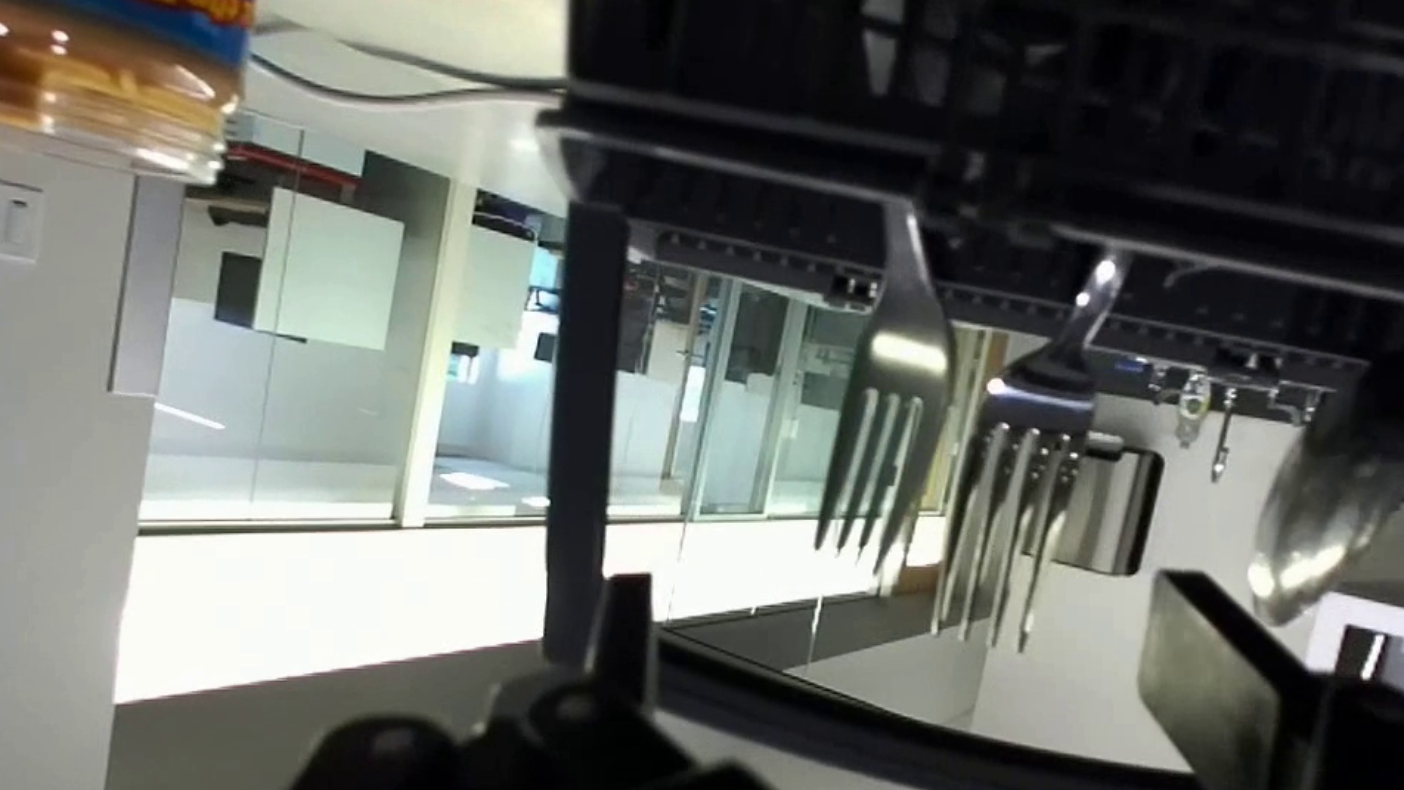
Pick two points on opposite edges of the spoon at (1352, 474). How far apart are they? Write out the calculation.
True span ≈ 2.3 cm
Edges: (1297, 437), (1398, 506)
Span in pixels = √((1398 − 1297)² + (506 − 437)²) = 122 px
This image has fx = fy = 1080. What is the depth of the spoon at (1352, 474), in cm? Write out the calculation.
Depth = focal length × true span / span in pixels = 1080 × 2.3 / 122 = 20.4 cm
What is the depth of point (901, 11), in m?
0.135
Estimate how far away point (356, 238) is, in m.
4.899
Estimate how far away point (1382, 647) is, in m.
2.691
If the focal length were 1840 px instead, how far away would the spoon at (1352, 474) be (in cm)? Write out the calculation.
Depth = focal length × true span / span in pixels = 1840 × 2.3 / 122 = 34.7 cm
